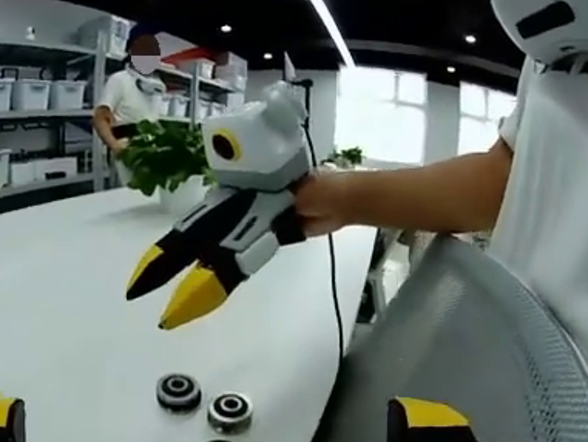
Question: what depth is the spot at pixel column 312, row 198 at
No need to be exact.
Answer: 28 cm

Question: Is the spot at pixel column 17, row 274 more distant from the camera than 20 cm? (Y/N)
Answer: Y

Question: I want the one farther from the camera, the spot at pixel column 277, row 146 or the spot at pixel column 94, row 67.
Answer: the spot at pixel column 94, row 67

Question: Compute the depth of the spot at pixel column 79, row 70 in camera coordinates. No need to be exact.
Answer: 236 cm

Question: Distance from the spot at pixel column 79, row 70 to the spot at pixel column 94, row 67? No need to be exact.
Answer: 47 cm

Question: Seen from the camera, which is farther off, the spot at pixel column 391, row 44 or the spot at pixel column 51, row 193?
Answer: the spot at pixel column 391, row 44

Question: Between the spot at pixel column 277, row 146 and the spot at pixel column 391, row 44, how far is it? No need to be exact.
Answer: 551 cm

